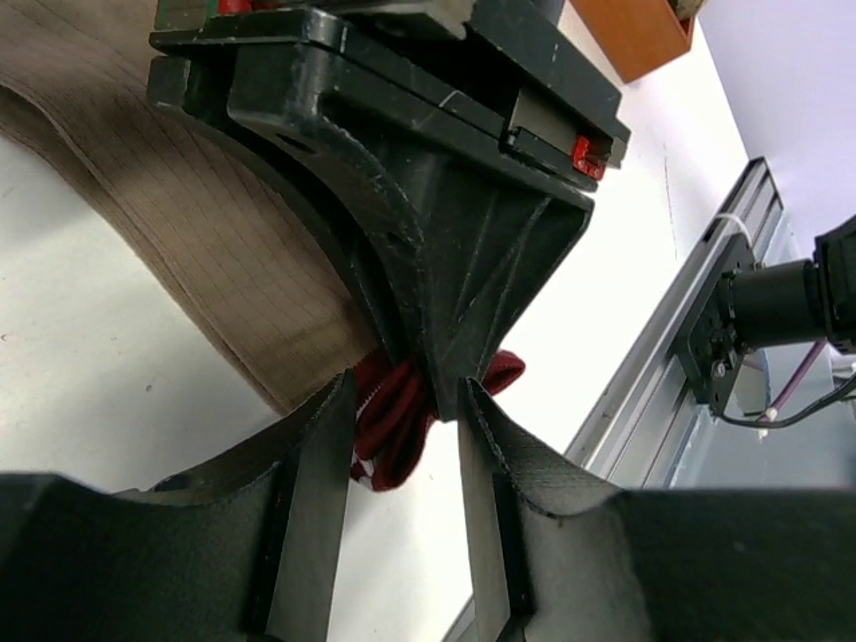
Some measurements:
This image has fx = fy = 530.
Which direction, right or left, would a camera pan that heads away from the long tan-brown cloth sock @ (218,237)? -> Right
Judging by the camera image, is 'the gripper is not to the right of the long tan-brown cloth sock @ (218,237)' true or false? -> False
